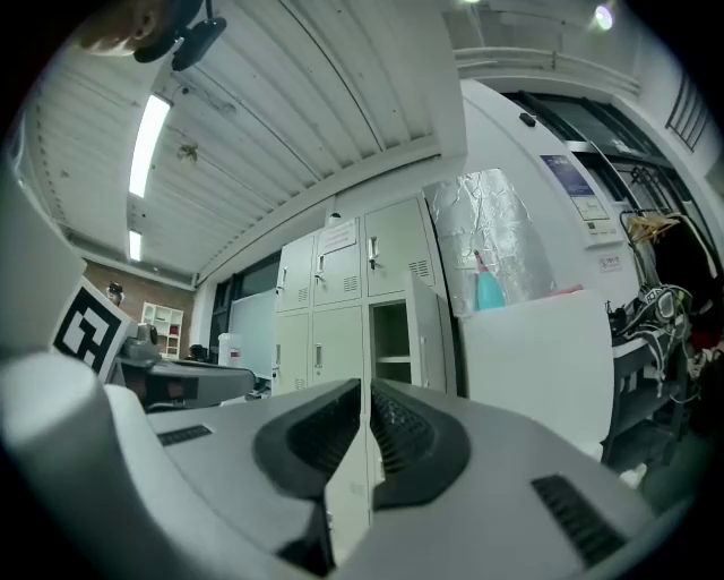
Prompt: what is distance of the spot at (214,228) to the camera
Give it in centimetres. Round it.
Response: 204cm

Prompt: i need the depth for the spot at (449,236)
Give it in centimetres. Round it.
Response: 67cm

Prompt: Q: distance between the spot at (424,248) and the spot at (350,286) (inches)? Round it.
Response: 14in

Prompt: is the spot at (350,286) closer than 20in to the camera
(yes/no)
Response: no

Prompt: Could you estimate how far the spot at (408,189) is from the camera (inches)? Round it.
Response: 51in

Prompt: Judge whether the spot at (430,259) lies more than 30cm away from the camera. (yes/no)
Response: yes

